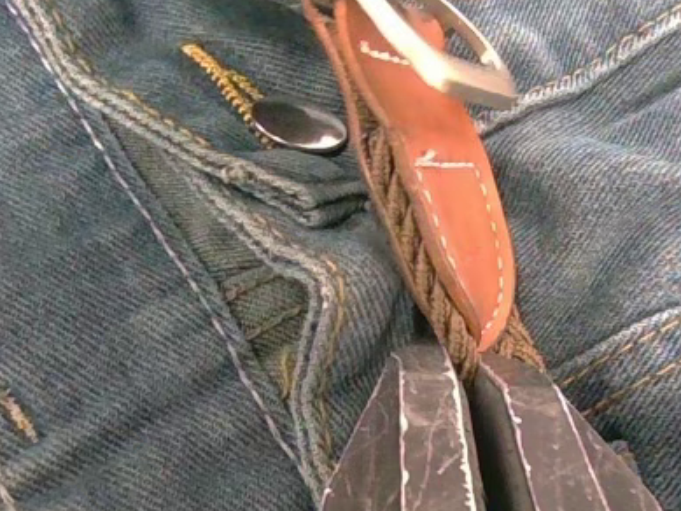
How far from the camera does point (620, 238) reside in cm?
11.6

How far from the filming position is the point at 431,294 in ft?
0.317

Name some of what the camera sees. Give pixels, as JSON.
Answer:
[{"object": "buckle", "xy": [414, 20]}]

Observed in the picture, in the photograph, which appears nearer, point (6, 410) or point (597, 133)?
point (6, 410)

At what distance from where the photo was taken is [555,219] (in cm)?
11.8

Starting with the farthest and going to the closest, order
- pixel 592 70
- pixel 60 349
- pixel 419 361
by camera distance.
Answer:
pixel 592 70, pixel 60 349, pixel 419 361

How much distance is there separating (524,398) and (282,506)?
0.136ft

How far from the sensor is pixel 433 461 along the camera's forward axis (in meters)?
0.066

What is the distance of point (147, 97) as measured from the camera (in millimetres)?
125

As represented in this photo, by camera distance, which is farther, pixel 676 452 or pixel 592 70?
pixel 592 70

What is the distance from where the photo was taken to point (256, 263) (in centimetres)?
11.4

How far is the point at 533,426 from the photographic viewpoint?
0.071m

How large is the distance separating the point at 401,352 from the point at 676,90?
0.281 ft

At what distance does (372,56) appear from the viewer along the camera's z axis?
4.03 inches

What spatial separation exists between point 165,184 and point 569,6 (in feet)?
0.290

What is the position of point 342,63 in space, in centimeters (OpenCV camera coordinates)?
(0.0, -2.9, 10.4)

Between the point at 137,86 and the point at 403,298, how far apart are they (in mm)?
63

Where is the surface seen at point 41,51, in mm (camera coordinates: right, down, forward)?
(-54, -37, 131)
